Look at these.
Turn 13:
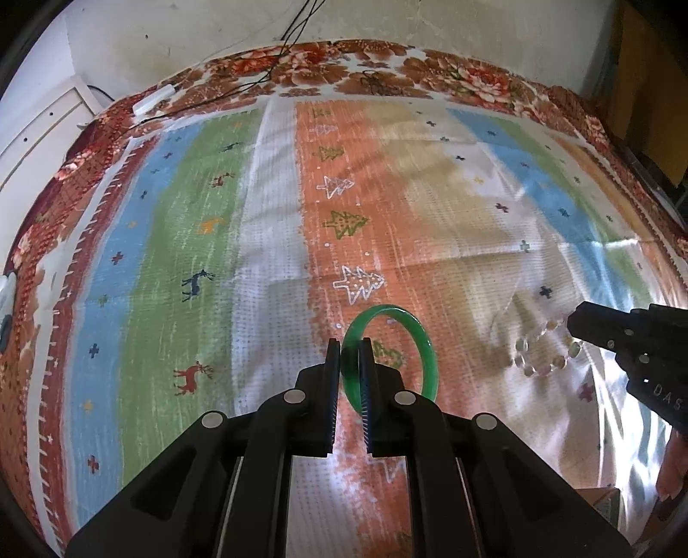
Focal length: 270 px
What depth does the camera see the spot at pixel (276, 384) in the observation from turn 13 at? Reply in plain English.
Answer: Seen from the camera, the spot at pixel (276, 384) in the observation from turn 13 lies at a depth of 16.8 centimeters.
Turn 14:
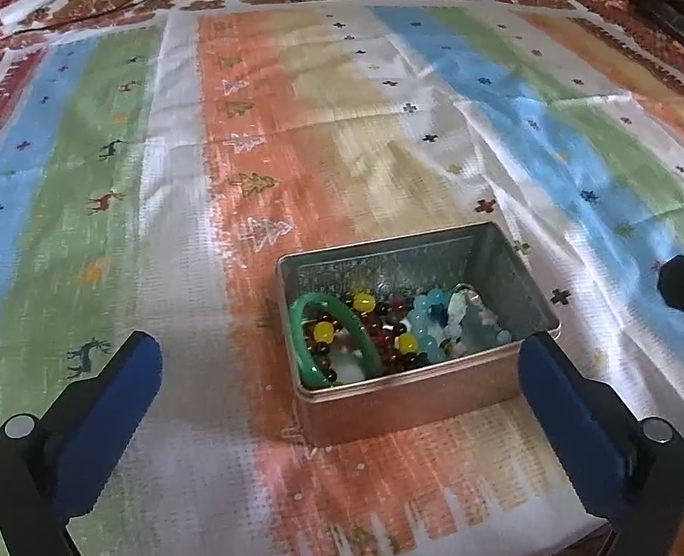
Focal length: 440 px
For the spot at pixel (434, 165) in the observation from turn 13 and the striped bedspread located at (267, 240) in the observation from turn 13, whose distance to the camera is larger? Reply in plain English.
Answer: Comparing the spot at pixel (434, 165) in the observation from turn 13 with the striped bedspread located at (267, 240) in the observation from turn 13, the object at greater depth is the spot at pixel (434, 165) in the observation from turn 13.
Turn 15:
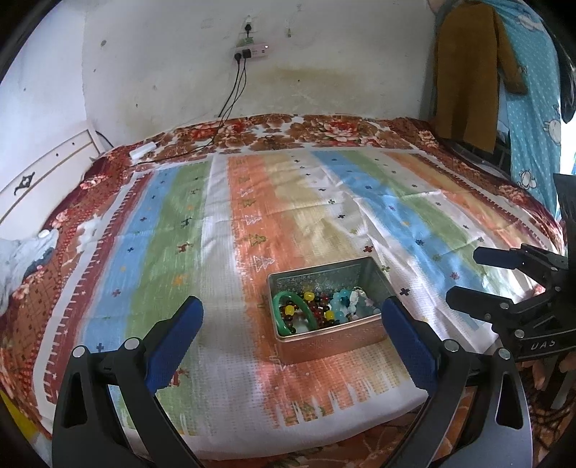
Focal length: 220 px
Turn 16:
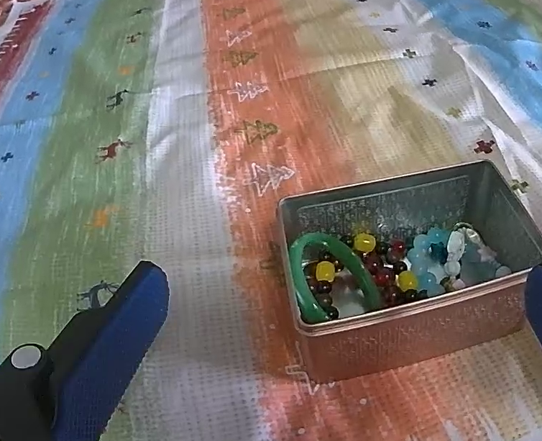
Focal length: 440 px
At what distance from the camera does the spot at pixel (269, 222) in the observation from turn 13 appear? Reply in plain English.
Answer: Along the camera's viewing axis, the spot at pixel (269, 222) in the observation from turn 13 is 25.1 centimeters out.
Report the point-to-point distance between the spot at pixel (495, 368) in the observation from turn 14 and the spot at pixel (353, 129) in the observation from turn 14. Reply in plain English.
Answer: Taking depth into account, the spot at pixel (495, 368) in the observation from turn 14 and the spot at pixel (353, 129) in the observation from turn 14 are 31.1 centimeters apart.
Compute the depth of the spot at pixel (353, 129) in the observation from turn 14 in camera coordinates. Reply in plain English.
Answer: Seen from the camera, the spot at pixel (353, 129) in the observation from turn 14 lies at a depth of 44.2 centimeters.
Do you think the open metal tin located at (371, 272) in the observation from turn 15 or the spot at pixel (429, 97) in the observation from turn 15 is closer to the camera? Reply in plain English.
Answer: Between the open metal tin located at (371, 272) in the observation from turn 15 and the spot at pixel (429, 97) in the observation from turn 15, the lens is nearest to the open metal tin located at (371, 272) in the observation from turn 15.
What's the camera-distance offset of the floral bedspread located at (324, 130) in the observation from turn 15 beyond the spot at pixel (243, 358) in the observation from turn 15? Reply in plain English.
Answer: Along the optical axis, the floral bedspread located at (324, 130) in the observation from turn 15 is offset behind the spot at pixel (243, 358) in the observation from turn 15 by 75.0 centimeters.
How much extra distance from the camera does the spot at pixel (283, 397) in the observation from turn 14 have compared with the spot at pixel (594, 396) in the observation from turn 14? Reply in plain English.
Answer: With the spot at pixel (594, 396) in the observation from turn 14 set to zero depth, the spot at pixel (283, 397) in the observation from turn 14 sits at 17.9 centimeters.
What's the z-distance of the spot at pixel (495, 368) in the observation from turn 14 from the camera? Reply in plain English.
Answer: The distance between the camera and the spot at pixel (495, 368) in the observation from turn 14 comes out to 21.6 centimeters.
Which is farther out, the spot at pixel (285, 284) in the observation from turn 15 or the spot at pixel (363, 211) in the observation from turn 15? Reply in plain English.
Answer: Depth comparison of the spot at pixel (285, 284) in the observation from turn 15 and the spot at pixel (363, 211) in the observation from turn 15: the farther is the spot at pixel (363, 211) in the observation from turn 15.
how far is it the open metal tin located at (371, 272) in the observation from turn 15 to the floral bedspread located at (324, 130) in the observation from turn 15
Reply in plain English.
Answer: The distance separating the open metal tin located at (371, 272) in the observation from turn 15 and the floral bedspread located at (324, 130) in the observation from turn 15 is roughly 90.5 centimeters.
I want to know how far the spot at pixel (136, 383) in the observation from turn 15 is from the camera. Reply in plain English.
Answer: The camera depth at the spot at pixel (136, 383) in the observation from turn 15 is 4.6 centimeters.
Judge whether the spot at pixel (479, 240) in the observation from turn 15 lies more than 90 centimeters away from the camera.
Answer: No
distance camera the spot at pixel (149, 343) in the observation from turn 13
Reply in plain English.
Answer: The spot at pixel (149, 343) in the observation from turn 13 lies at roughly 17.4 centimeters from the camera.
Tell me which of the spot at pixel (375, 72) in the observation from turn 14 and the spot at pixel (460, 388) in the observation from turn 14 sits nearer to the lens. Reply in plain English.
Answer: Weighing the spot at pixel (375, 72) in the observation from turn 14 against the spot at pixel (460, 388) in the observation from turn 14 for camera distance, the nearer is the spot at pixel (460, 388) in the observation from turn 14.
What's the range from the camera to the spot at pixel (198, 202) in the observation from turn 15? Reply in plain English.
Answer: The distance between the lens and the spot at pixel (198, 202) in the observation from turn 15 is 51.5 centimeters.
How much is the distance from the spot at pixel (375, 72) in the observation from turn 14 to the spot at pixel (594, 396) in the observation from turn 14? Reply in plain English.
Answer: The estimated distance from the spot at pixel (594, 396) in the observation from turn 14 to the spot at pixel (375, 72) in the observation from turn 14 is 53.4 centimeters.
